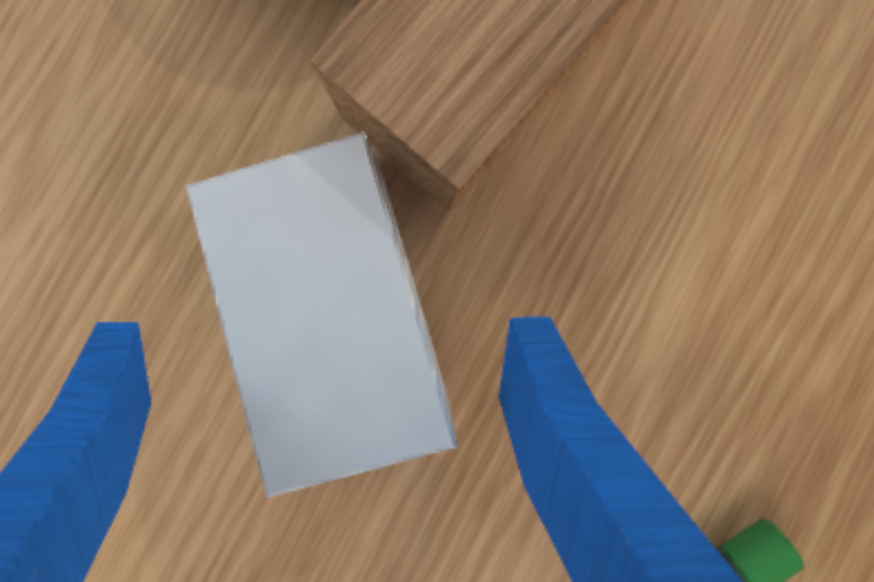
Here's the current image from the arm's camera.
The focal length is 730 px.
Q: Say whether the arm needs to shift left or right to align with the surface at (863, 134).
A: right
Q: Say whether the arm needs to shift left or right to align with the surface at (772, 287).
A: right
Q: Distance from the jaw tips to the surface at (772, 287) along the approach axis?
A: approx. 2.8 cm
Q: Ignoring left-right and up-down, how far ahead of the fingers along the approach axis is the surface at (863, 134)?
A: approx. 4.7 cm
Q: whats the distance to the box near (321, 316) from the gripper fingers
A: approx. 1.3 cm
